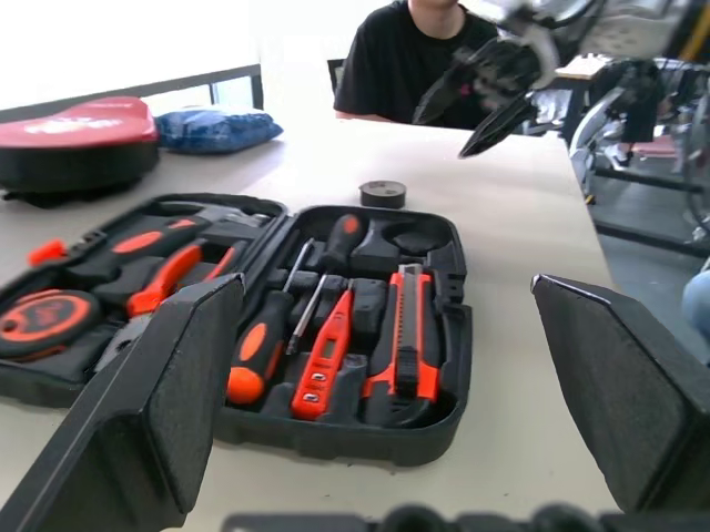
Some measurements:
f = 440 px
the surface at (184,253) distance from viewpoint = 319 mm.
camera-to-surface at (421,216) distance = 384 mm.
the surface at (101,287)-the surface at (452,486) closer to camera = The surface at (452,486).
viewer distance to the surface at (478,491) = 192 mm.
